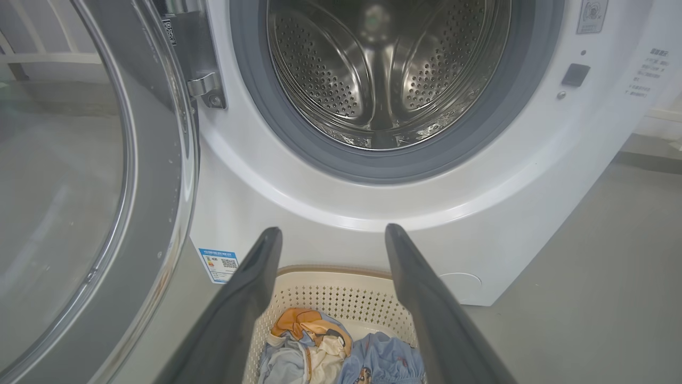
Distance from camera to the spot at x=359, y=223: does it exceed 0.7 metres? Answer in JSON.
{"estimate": false}
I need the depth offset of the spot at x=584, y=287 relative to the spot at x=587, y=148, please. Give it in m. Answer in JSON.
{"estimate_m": 0.297}
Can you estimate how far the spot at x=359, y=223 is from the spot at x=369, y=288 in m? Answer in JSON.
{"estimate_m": 0.133}
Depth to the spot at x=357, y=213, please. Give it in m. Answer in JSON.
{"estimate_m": 0.401}
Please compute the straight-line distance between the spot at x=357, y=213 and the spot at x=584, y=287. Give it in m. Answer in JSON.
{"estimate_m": 0.609}
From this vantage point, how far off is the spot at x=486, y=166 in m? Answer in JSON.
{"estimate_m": 0.337}
